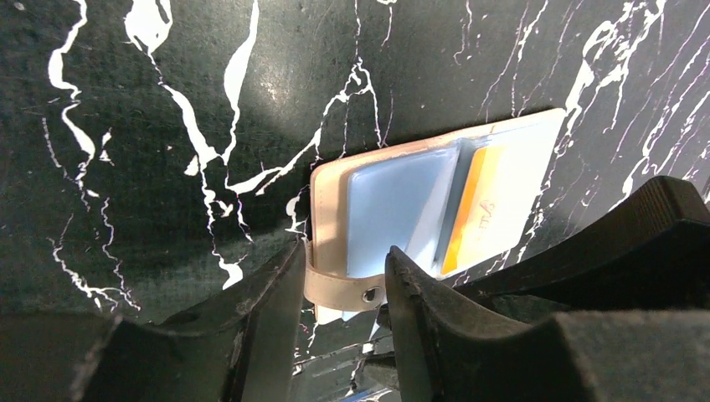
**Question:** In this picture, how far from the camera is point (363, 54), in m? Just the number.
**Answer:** 0.137

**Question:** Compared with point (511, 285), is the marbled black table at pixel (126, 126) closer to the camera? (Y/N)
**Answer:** Y

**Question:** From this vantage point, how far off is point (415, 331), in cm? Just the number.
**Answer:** 8.5

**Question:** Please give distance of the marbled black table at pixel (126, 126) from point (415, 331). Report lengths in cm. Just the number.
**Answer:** 10.4

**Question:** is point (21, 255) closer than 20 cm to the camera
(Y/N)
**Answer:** Y

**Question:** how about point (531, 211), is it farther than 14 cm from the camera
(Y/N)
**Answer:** Y

